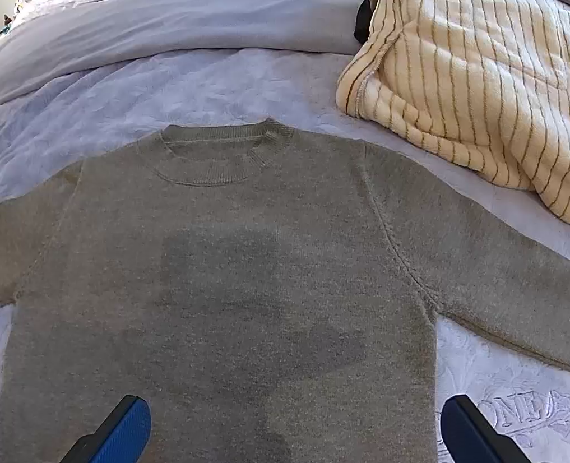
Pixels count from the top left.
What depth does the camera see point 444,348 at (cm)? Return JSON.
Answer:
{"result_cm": 25.1}
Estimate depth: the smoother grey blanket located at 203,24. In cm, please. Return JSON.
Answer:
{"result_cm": 50.7}
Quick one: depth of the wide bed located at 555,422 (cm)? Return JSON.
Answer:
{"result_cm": 20.1}
